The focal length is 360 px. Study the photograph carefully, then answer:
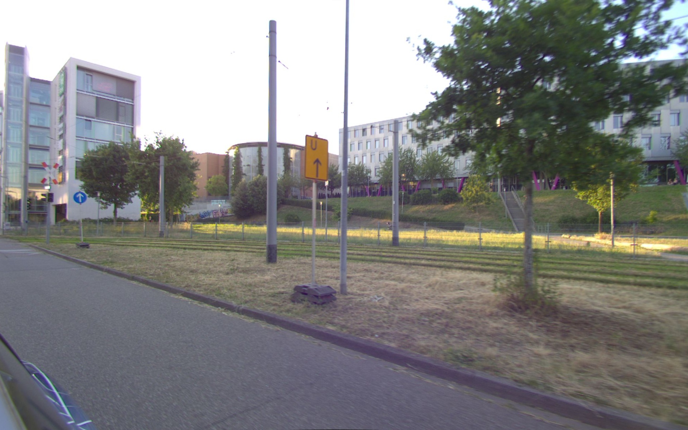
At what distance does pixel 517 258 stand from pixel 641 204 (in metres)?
46.0

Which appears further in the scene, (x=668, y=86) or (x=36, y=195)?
(x=36, y=195)

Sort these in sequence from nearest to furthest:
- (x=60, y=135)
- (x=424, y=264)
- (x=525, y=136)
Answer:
1. (x=525, y=136)
2. (x=424, y=264)
3. (x=60, y=135)

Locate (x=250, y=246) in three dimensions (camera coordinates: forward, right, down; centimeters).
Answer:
(1925, -476, 170)

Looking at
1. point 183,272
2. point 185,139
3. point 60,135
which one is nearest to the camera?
point 183,272

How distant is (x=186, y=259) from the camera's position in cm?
1253

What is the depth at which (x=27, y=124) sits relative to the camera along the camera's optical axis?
191ft

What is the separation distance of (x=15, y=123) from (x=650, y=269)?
7756 centimetres

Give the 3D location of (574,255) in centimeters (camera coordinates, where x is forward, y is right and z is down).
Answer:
(1303, 858, 148)

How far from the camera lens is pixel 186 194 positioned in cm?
3403

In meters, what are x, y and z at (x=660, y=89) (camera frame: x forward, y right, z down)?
(3.99, 3.59, -1.36)

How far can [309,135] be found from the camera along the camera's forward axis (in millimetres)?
6017

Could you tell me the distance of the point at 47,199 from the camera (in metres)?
61.1

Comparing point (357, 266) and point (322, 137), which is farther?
point (357, 266)

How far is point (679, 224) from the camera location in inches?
1542

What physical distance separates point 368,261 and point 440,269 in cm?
273

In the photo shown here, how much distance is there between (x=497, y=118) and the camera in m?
4.44

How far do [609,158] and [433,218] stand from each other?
53684 mm

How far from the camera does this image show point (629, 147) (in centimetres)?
543

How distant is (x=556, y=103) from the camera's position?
3.92m

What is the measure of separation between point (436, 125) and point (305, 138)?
2.12 metres

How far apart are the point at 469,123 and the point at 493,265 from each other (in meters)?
6.02
